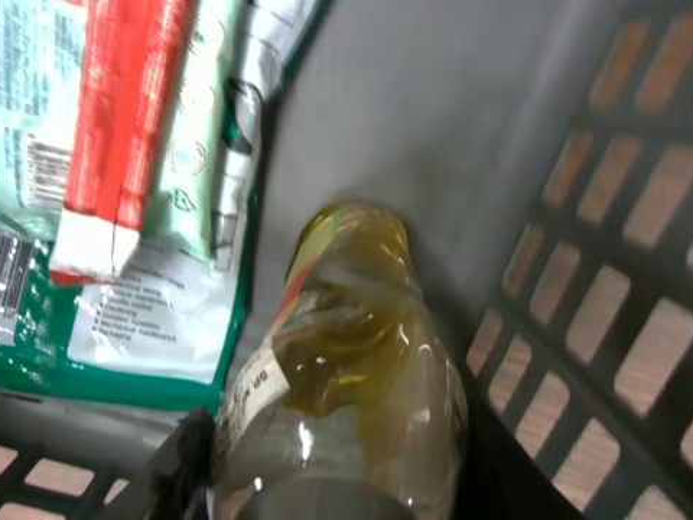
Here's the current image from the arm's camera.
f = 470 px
- depth to the red-and-white carton at (121, 132) (cm): 14
- the surface at (630, 162) depth value (cm): 14
- sensor-to-surface at (432, 233) distance (cm): 19
- lens-to-surface at (276, 78) distance (cm): 16
- 3D distance between the surface at (217, 292) and the red-and-white carton at (121, 132) (cm): 7
- 3D dist the surface at (142, 110) to the surface at (276, 78) (cm): 5
- the surface at (142, 110) depth (from camera) (cm): 14
- the surface at (126, 382)–the surface at (432, 233) distance (cm): 14
